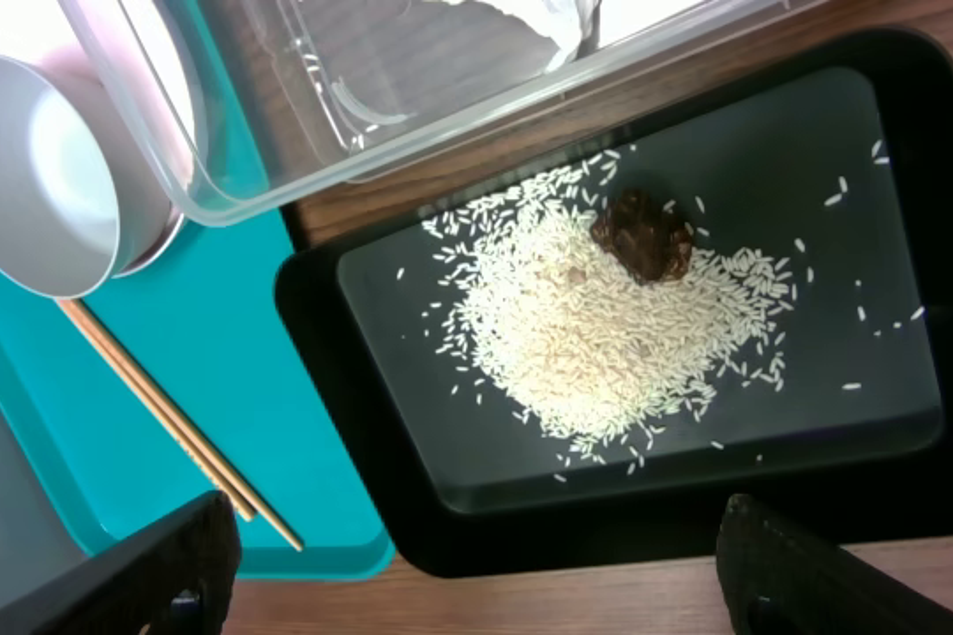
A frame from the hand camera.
How far is the black tray at x=893, y=459 from where the picture was taken, in centimetres?

24.9 centimetres from the camera.

L/R offset to the black tray at x=893, y=459 from the tips, in centimetres?

That's 18.3 centimetres right.

